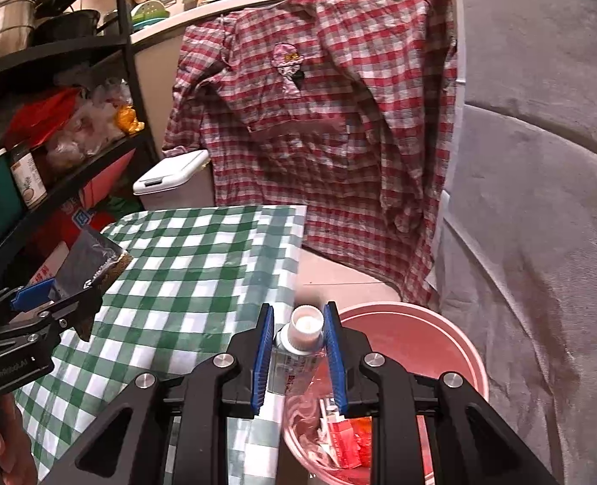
- Checking: how far is the small white-capped tube @ [305, 329] from my camera right now (inches)? Just the number.
= 4
- Estimate depth: the pink bucket @ [447, 344]. (in inches) Just the number.
= 11
- Which is nearer in depth, the spot at [465, 348] or the spot at [365, 318]?
= spot at [465, 348]
- please estimate depth for the spot at [259, 103]
(in inches) Just the number.
= 25
- Give the depth of the spot at [125, 354] relative to the camera. (in inches) Just the number.
= 10
- How far is the spot at [105, 352] from me, looking through this camera (inches)? Just the number.
= 10
- What's the camera's distance to the spot at [220, 387] (inches)? Just the number.
= 3
